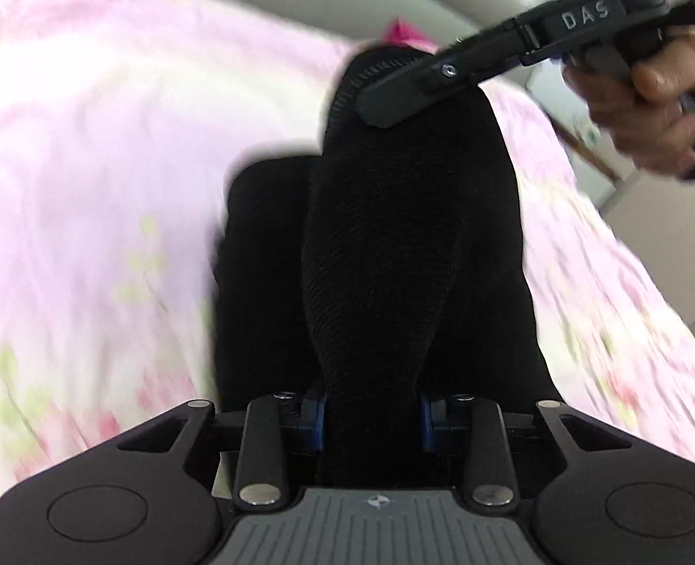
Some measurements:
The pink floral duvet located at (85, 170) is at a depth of 27 cm.
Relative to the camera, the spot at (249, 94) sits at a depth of 47 cm.
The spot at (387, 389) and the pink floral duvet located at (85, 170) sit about 31 cm from each other.
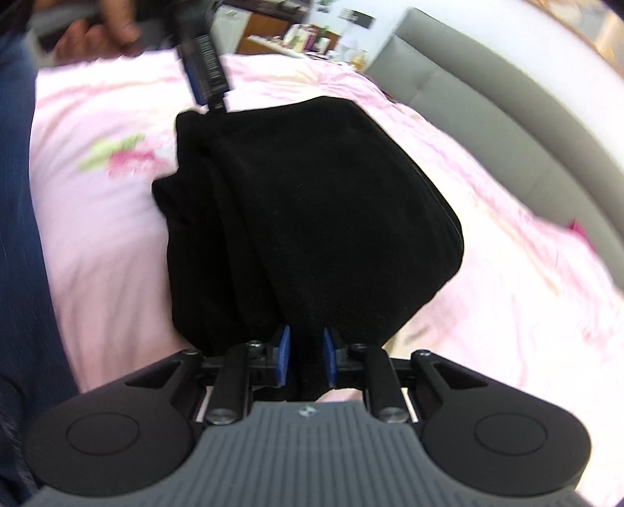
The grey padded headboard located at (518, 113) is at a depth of 79 cm.
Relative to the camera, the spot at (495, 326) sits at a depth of 35 cm.
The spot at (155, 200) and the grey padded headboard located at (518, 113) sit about 123 cm from each other.
